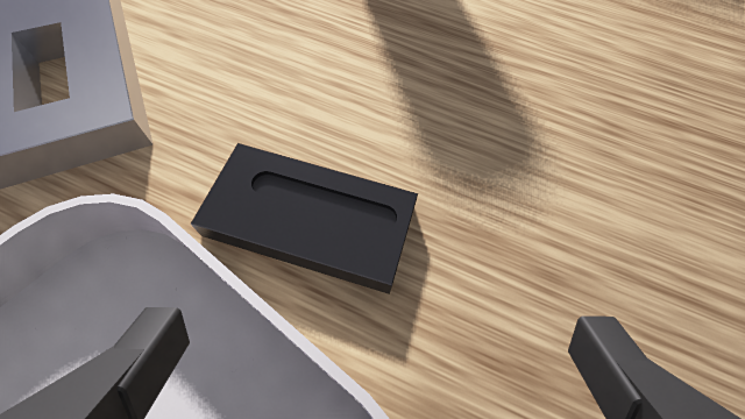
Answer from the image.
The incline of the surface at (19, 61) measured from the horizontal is 90 deg.
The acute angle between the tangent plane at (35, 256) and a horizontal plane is 90 deg.
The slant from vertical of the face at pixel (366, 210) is 89 deg.
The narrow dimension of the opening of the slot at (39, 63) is 1.0 inches.
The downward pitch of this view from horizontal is 63 deg.
